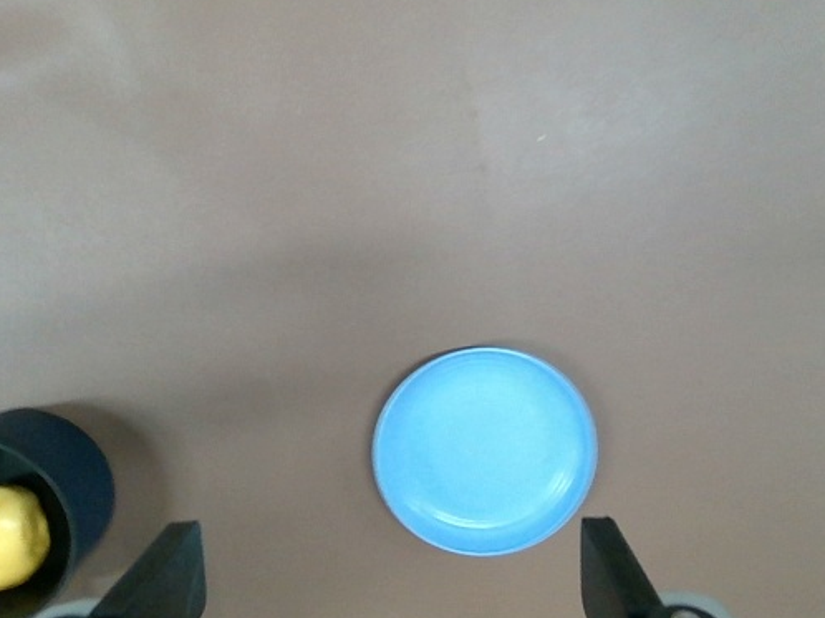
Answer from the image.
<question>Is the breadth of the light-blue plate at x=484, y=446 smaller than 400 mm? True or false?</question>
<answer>true</answer>
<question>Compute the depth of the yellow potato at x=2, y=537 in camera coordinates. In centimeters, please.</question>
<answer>about 54.8 cm</answer>
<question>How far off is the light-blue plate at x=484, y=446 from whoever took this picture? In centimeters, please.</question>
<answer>about 58.5 cm</answer>
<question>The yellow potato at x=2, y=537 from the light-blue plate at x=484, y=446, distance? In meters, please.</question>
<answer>about 0.426 m</answer>
